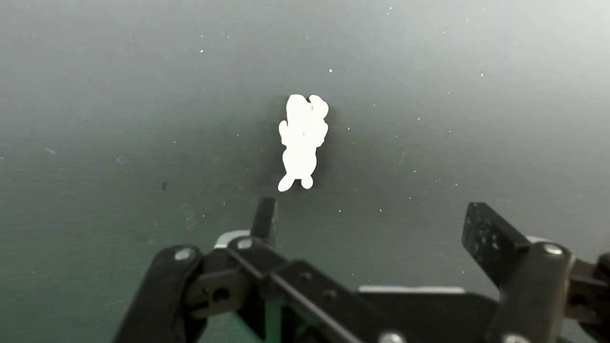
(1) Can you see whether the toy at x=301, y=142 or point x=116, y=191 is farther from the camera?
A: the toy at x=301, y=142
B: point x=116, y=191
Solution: B: point x=116, y=191
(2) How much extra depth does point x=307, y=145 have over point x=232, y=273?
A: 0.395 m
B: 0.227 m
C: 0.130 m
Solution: B: 0.227 m
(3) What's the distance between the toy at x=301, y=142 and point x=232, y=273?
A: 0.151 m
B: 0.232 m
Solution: B: 0.232 m
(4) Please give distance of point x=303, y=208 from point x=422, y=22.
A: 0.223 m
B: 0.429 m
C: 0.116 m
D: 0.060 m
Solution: A: 0.223 m
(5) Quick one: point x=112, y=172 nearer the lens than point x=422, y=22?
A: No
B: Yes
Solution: A: No
